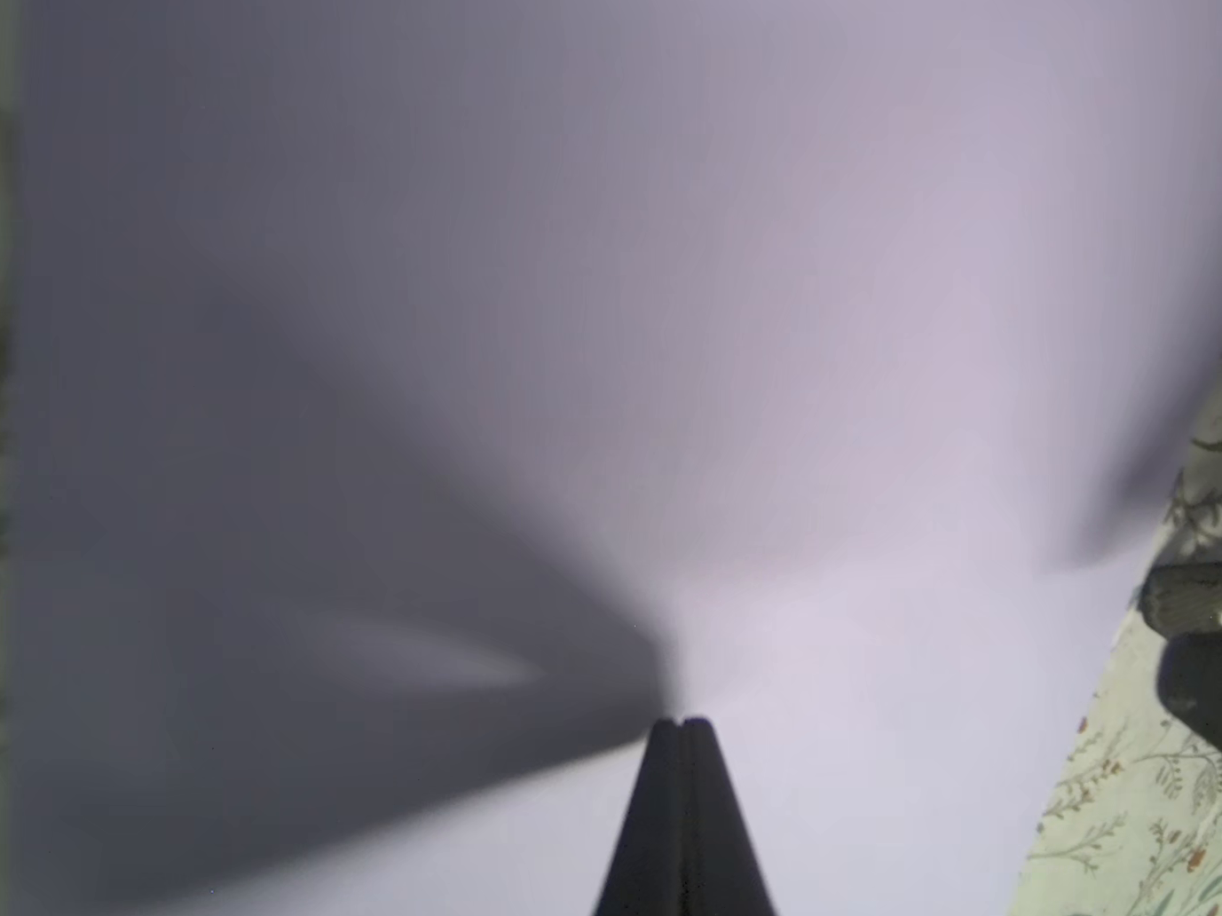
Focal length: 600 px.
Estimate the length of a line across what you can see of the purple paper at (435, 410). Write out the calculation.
True size ~ 20.3 cm
Opposite edges: (14, 410), (1192, 410)
Size in the image = 1192 - 14 = 1178 px
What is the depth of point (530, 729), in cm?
9.2
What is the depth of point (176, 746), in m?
0.073
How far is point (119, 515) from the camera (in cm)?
6.4
